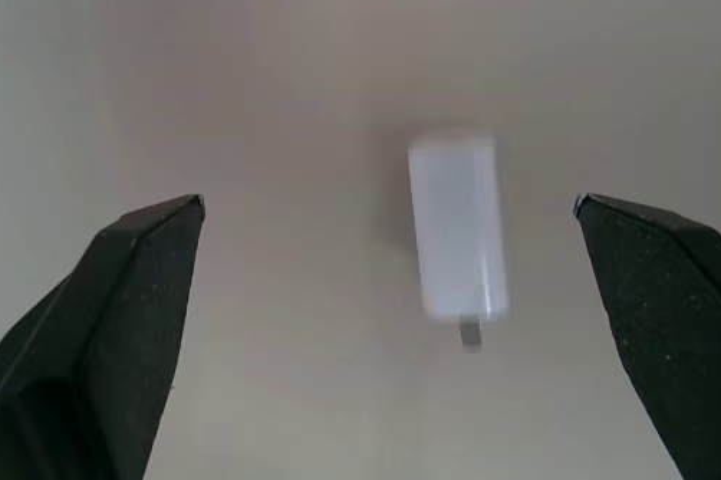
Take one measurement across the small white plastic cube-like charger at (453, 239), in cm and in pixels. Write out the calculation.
Physical size ≈ 2.1 cm
Opposite edges: (417, 243), (502, 236)
Apparent size = √((502 - 417)² + (243 - 236)²) = 85 px
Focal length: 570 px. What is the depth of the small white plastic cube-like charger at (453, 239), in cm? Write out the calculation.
Depth = focal length × physical size / apparent size = 570 × 2.1 / 85 = 14.1 cm
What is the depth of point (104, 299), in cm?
6.4
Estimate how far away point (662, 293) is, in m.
0.08
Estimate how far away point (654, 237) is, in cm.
7.8
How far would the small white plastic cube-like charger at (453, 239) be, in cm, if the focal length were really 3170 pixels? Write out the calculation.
Depth = focal length × physical size / apparent size = 3170 × 2.1 / 85 = 78.3 cm
